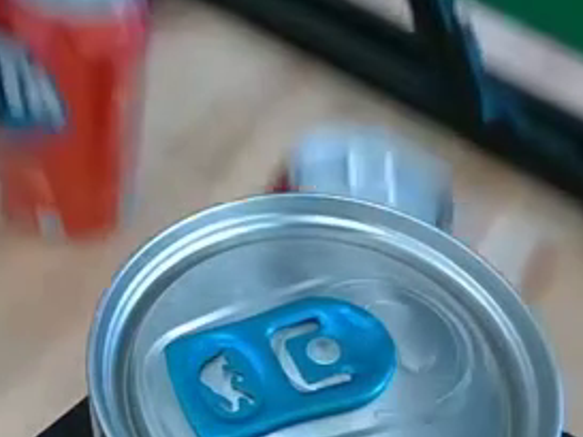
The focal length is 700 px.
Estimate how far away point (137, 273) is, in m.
0.087
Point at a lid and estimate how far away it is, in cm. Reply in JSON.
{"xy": [327, 391], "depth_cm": 7.9}
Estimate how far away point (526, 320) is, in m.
0.086
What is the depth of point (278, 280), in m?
0.088
